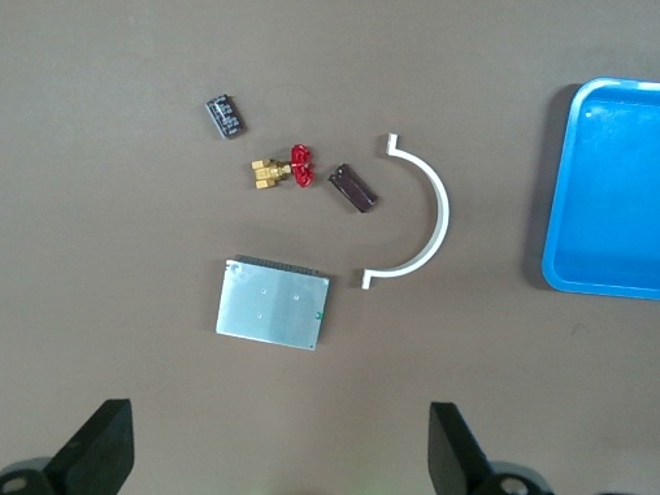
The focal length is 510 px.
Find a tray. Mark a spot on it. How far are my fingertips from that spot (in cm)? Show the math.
Where the fingertips would meet: pixel (280, 429), depth ≈ 16.4 cm
Tray: pixel (635, 230), depth ≈ 65.4 cm
Forward = object depth − fingertip depth = 65.4 − 16.4 = 49.0 cm
Right of the fingertips ≈ 43.5 cm
Down from the fingertips ≈ -7.4 cm
Total distance = √(forward² + right² + down²) = √(49.0² + 43.5² + (-7.4)²) = 65.9 cm
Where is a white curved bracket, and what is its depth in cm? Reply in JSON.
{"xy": [442, 221], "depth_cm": 63.1}
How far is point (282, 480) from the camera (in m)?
0.730
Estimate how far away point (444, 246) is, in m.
0.661
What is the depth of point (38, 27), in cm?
61.0
